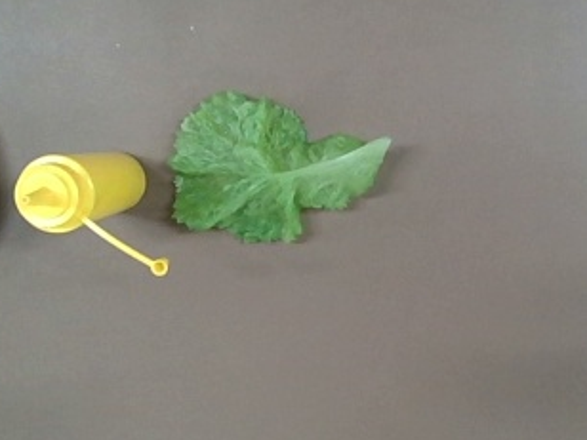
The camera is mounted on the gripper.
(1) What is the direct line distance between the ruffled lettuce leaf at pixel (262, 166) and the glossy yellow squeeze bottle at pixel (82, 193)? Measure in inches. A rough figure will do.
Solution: about 6 in
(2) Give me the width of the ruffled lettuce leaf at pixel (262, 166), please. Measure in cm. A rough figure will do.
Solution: about 14 cm
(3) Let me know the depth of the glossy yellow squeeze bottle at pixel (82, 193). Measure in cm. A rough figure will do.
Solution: about 44 cm
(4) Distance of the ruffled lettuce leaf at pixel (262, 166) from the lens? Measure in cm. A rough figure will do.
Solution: about 56 cm
